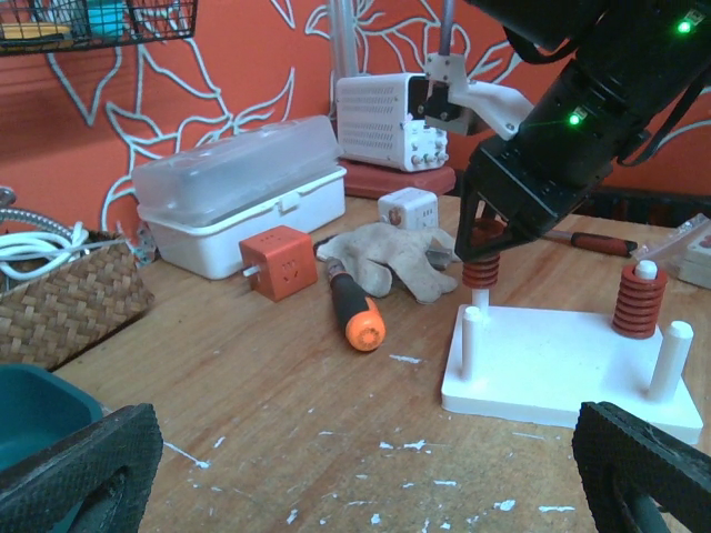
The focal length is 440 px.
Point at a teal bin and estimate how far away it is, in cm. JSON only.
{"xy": [42, 410], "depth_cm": 30.6}
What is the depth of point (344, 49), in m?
0.806
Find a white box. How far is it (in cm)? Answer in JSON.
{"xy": [206, 250], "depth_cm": 50.4}
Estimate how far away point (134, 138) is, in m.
0.590
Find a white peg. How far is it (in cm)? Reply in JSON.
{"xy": [680, 333], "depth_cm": 24.8}
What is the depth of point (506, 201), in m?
0.263
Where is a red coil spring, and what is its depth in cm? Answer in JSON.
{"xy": [640, 294], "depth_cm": 31.8}
